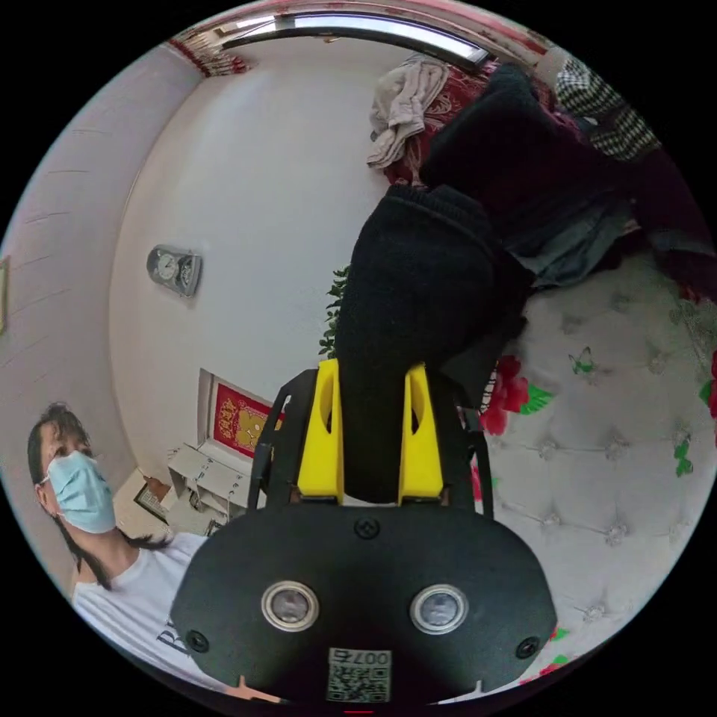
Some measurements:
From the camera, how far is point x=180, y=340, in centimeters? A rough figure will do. 137 centimeters
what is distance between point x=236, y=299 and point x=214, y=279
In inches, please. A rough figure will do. 9 inches
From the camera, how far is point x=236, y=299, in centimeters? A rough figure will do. 128 centimeters
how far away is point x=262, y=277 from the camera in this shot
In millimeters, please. 1224 millimeters
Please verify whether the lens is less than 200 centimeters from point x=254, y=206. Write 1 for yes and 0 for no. 1
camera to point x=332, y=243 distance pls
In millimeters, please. 1145 millimeters
